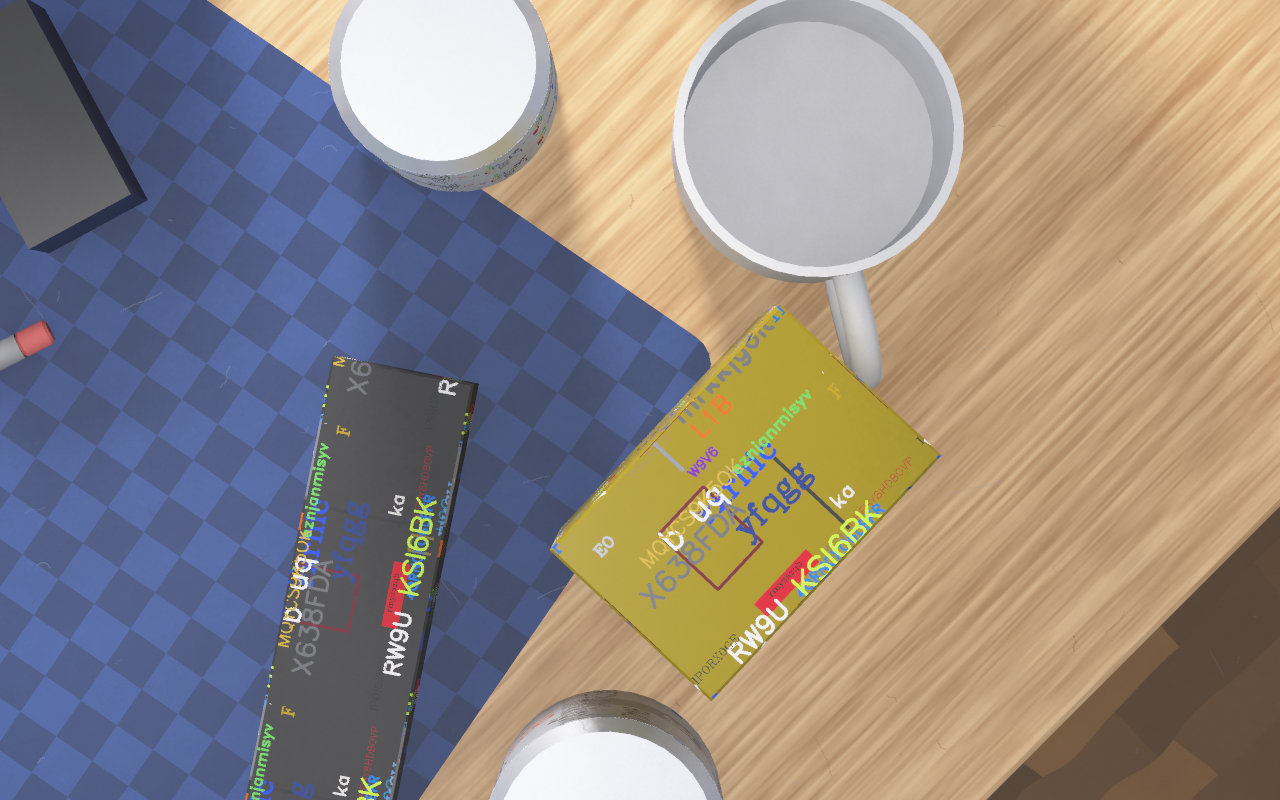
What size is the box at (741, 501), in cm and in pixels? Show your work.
Actual span ≈ 9.6 cm
Edge pixels: (628, 622), (858, 377)
Span in pixels = √((858 - 628)² + (622 - 377)²) = 336 px
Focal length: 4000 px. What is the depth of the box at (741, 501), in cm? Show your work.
Depth = focal length × actual span / span in pixels = 4000 × 9.6 / 336 = 114.3 cm
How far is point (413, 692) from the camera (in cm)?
127.2
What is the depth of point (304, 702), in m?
1.269
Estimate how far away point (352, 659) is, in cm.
126.8
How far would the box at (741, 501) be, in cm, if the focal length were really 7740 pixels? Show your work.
Depth = focal length × actual span / span in pixels = 7740 × 9.6 / 336 = 221.1 cm
